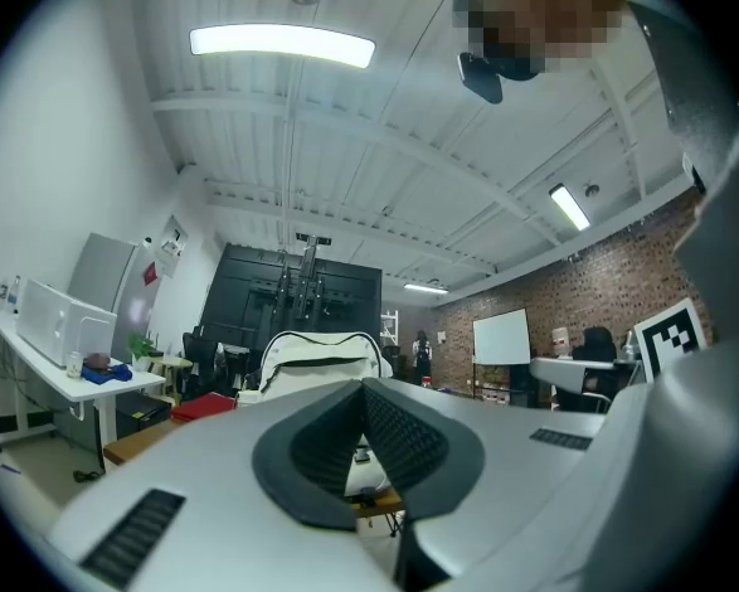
### Is the backpack near (317,349) more than 0.86 m from where the picture was taken?
[1] Yes
[2] No
[2] No

### From the camera's point of view, is the spot at (365,255) more than 9 m away?
[1] No
[2] Yes
[1] No

### Quick check: how far is the backpack near (317,349) from the spot at (365,255)?
[1] 1.23 m
[2] 0.66 m
[3] 4.26 m
[4] 2.29 m
[3] 4.26 m

### Give me the depth of the spot at (208,218).
[1] 2.87 m
[2] 1.96 m
[1] 2.87 m

### So how far away from us is the spot at (295,185) in this picture?
[1] 2.60 m
[2] 0.87 m
[3] 1.51 m
[1] 2.60 m

### i need the depth for the spot at (412,354)
[1] 6.41 m
[2] 3.40 m
[1] 6.41 m

### How far back from the lens is the spot at (243,354)?
[1] 9.10 m
[2] 2.32 m
[3] 3.66 m
[4] 5.77 m
[2] 2.32 m

